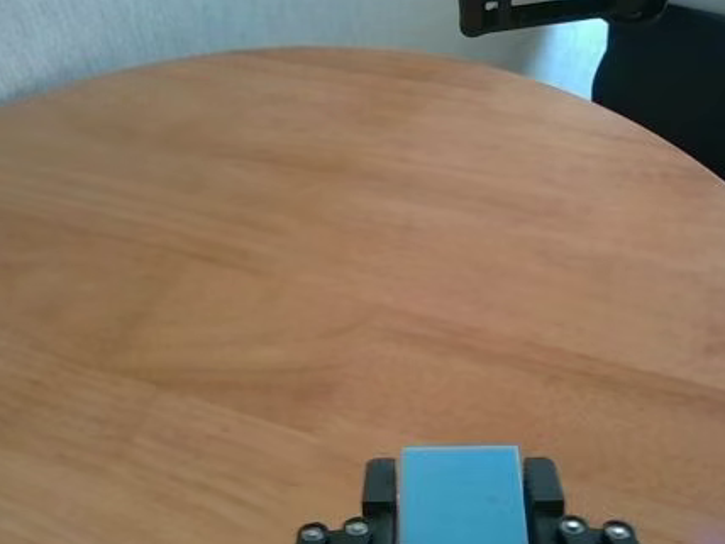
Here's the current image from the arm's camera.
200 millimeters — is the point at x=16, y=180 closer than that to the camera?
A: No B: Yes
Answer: A
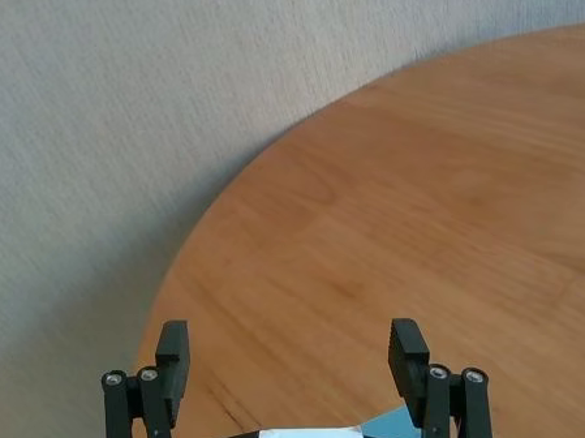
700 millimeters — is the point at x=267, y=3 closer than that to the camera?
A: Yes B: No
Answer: A
